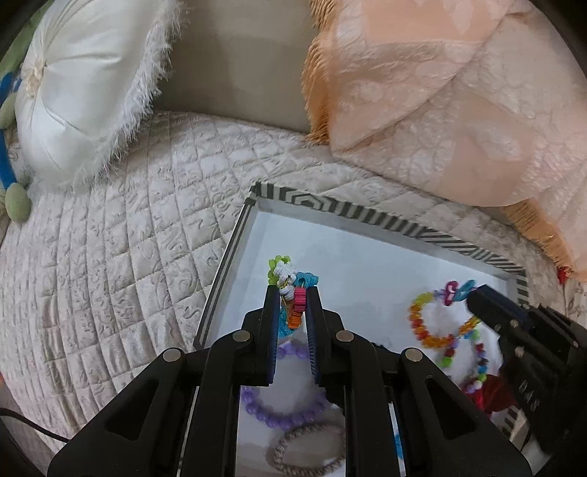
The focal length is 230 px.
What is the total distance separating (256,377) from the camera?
0.062 meters

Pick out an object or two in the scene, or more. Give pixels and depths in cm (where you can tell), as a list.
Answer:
- braided tan bracelet (308, 451)
- striped-rim tray (330, 206): 17.7 cm
- quilted sofa cover (121, 257): 17.3 cm
- purple bead bracelet (283, 418)
- multicolored coiled-cord bracelet (292, 290)
- green-and-blue plush toy (11, 191)

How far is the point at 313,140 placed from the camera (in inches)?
10.35

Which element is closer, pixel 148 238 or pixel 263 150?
pixel 148 238

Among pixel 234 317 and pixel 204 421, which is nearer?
pixel 204 421

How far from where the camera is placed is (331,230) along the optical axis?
0.193 m

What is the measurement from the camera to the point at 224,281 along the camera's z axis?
15.0 centimetres

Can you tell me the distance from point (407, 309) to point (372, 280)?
0.041 m

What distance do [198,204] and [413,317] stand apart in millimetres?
223

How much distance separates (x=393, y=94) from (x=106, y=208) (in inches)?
12.62

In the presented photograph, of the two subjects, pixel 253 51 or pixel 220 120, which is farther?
pixel 220 120

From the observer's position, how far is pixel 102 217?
0.187m

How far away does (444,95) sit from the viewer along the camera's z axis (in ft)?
0.504

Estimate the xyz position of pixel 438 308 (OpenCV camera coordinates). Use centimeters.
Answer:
(13.7, 6.3, 17.1)

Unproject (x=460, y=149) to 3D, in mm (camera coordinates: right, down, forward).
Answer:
(185, -99, 180)

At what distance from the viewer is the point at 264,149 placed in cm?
25.1

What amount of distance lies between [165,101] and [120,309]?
0.312 m

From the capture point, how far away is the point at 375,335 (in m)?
0.159
